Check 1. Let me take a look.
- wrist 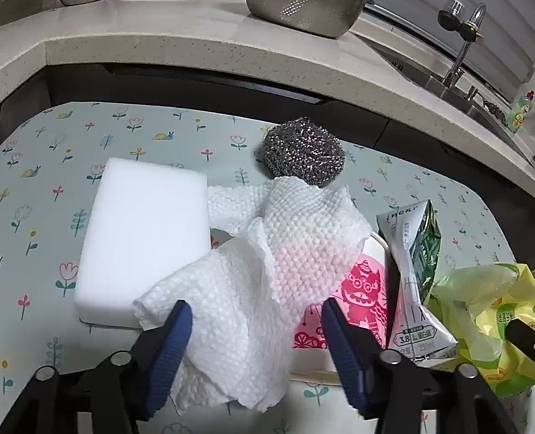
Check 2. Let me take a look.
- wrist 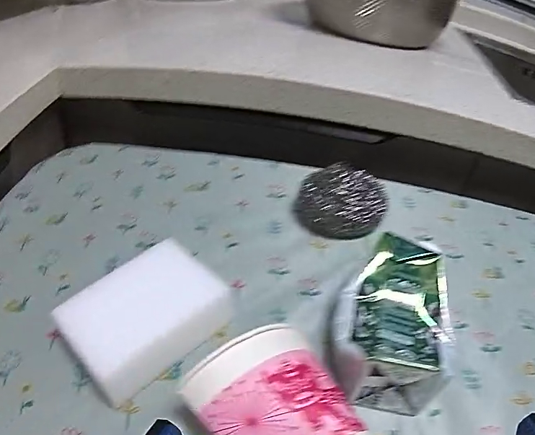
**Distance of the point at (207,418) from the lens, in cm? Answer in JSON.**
{"estimate_cm": 19.6}

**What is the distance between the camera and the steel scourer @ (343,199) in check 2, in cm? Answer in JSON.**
{"estimate_cm": 34.8}

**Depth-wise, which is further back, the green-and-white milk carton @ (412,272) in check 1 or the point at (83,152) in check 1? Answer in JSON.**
{"estimate": "point at (83,152) in check 1"}

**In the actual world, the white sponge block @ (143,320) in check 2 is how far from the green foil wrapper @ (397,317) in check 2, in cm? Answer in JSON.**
{"estimate_cm": 15.7}

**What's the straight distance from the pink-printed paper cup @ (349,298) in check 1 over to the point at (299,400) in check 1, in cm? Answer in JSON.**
{"estimate_cm": 6.5}

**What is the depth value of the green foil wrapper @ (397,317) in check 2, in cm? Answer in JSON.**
{"estimate_cm": 26.8}

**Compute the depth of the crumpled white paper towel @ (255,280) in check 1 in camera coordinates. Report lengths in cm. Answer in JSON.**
{"estimate_cm": 12.8}

